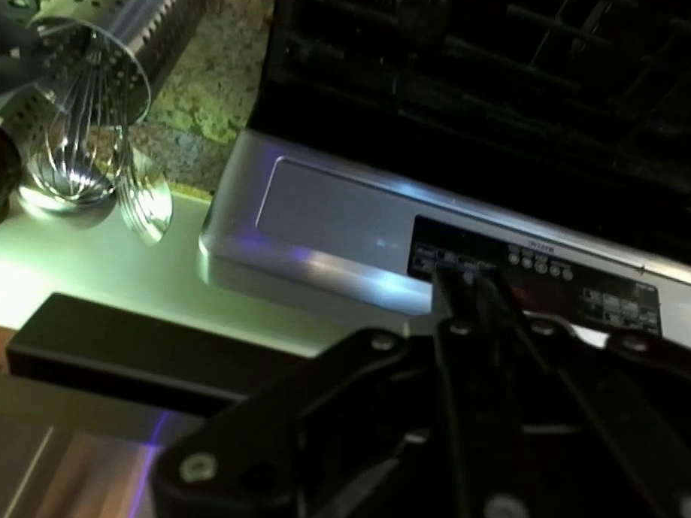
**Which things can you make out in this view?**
Stove, control panel, whisk, metal utensils, perforated metal holder, countertop, black gripper

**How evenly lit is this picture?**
The lighting is uneven, with bright glare on the shiny metal and very dark areas at the upper right and bottom.

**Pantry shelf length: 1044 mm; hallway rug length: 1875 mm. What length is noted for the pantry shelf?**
1044 mm

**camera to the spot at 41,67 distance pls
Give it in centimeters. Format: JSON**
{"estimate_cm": 53.2}

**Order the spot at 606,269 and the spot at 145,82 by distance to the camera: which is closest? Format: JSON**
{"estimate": "spot at 145,82"}

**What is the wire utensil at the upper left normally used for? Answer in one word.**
Whisking

